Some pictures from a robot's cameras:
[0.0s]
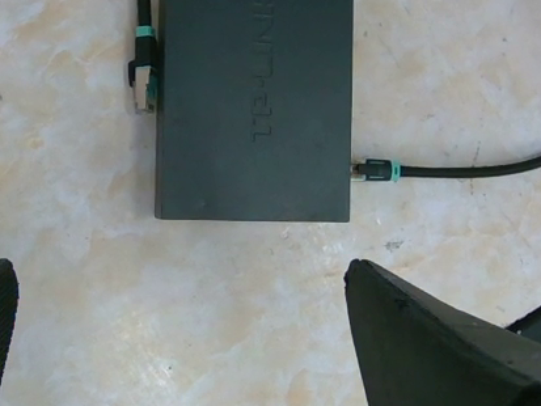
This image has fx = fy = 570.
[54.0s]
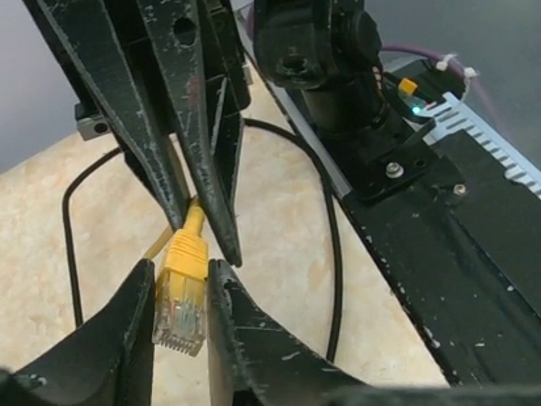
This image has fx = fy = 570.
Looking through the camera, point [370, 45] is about 0.445 m away.
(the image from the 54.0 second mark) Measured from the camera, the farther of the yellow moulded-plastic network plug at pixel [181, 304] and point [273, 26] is point [273, 26].
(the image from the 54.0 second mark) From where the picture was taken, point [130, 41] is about 0.186 m away.
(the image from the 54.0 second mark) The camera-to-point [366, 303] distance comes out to 0.420 m.
